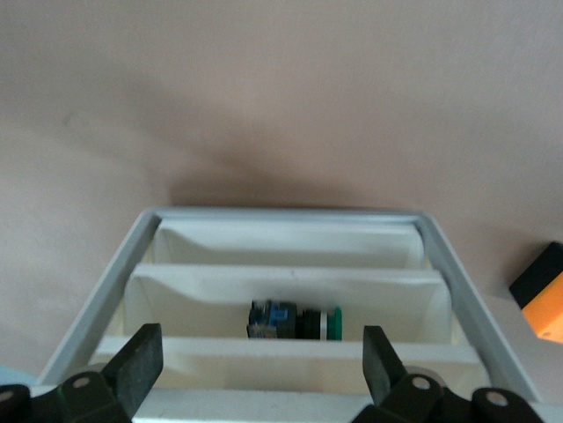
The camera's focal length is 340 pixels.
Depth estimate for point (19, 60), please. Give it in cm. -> 27.8
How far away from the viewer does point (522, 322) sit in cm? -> 41.6
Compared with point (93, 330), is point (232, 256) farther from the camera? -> yes
